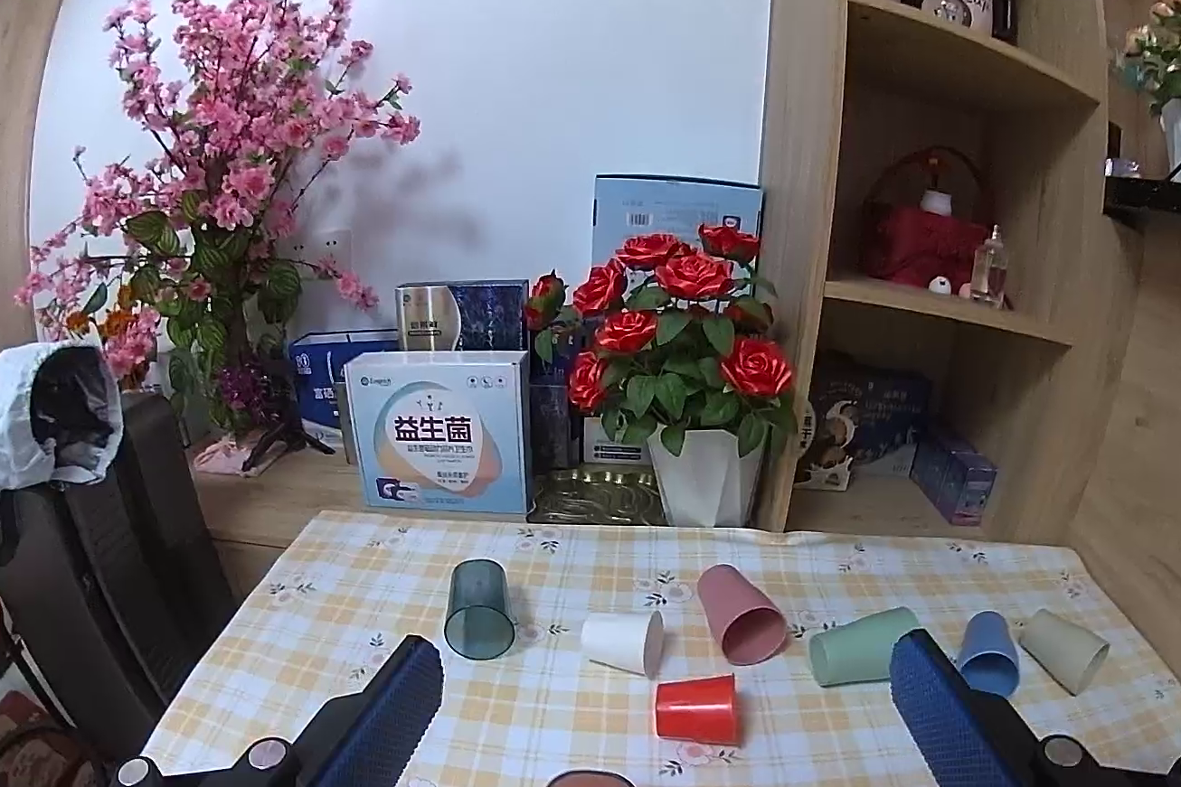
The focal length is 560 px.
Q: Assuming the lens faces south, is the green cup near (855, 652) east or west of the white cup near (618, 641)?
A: West
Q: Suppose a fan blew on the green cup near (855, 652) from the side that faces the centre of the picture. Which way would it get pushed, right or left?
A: Right
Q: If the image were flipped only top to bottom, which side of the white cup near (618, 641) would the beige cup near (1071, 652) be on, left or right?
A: Right
